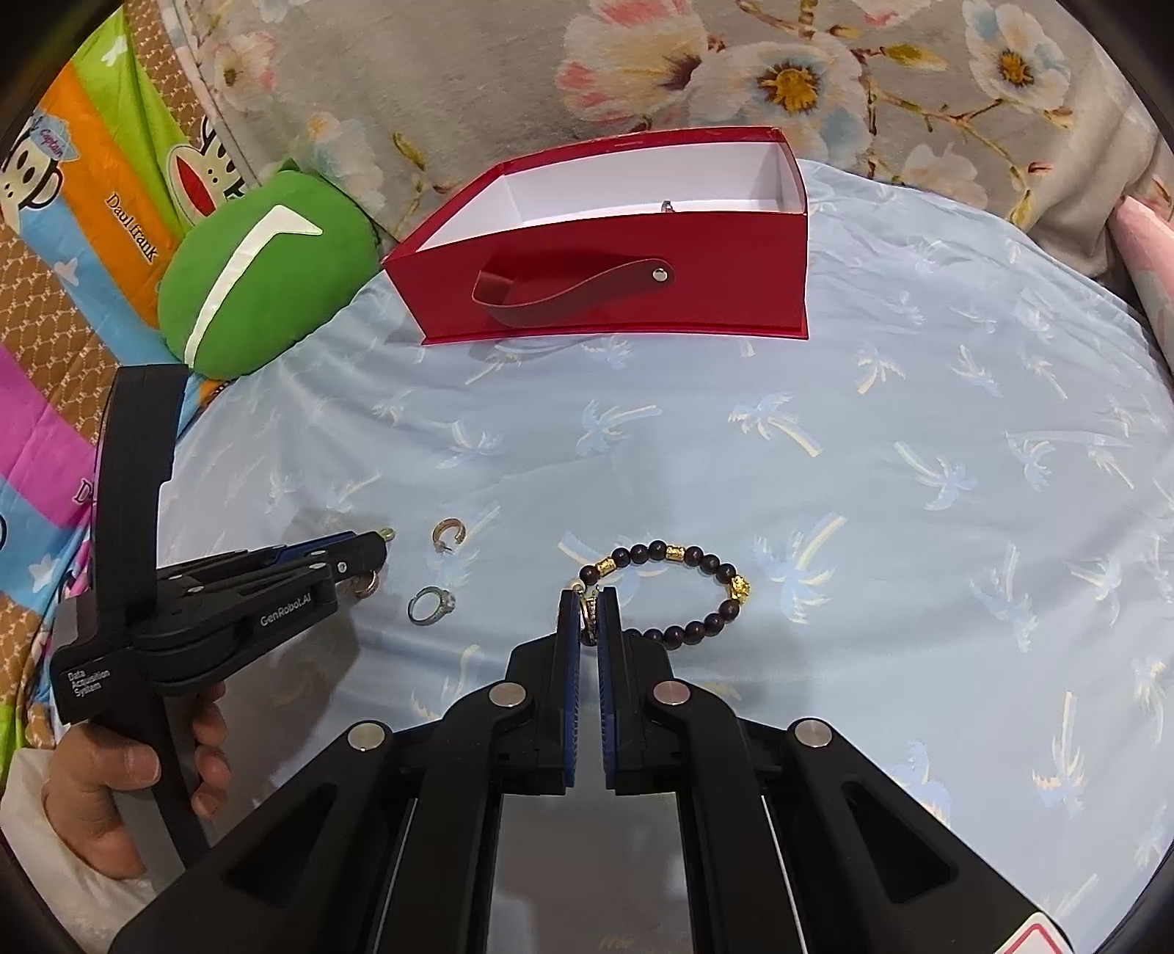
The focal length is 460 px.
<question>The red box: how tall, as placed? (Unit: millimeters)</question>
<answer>107</answer>
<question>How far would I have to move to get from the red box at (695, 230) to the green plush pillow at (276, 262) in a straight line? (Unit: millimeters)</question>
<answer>557</answer>
